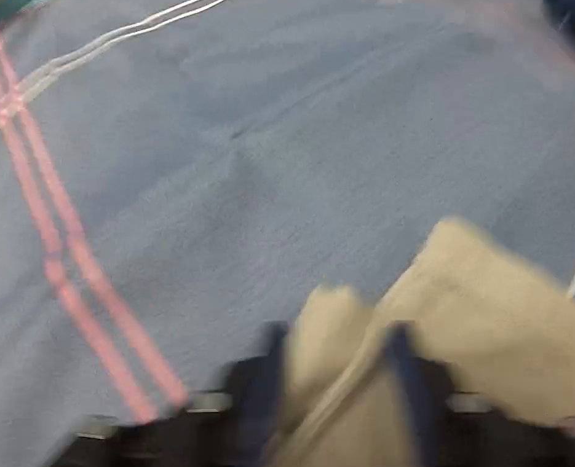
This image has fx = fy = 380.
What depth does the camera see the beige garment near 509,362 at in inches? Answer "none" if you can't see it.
4.1

